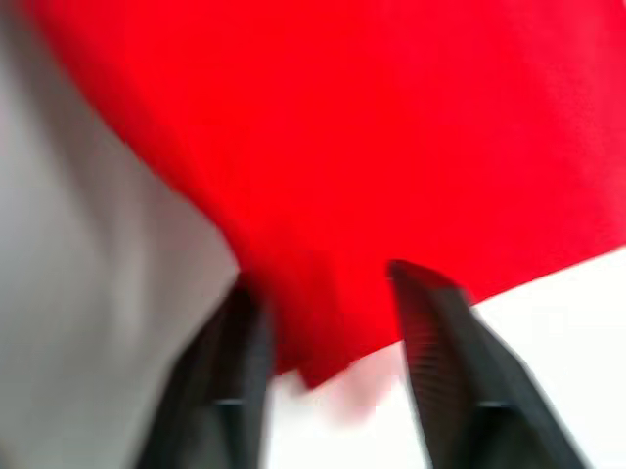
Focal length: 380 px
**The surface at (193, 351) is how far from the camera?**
Roughly 0.066 meters

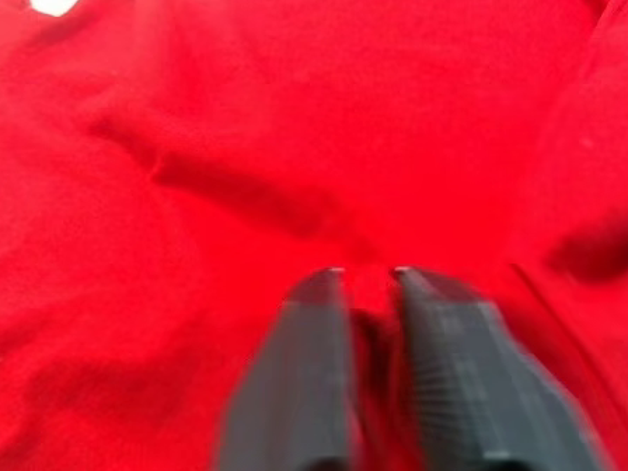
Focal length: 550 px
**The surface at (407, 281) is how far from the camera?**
Roughly 0.085 meters

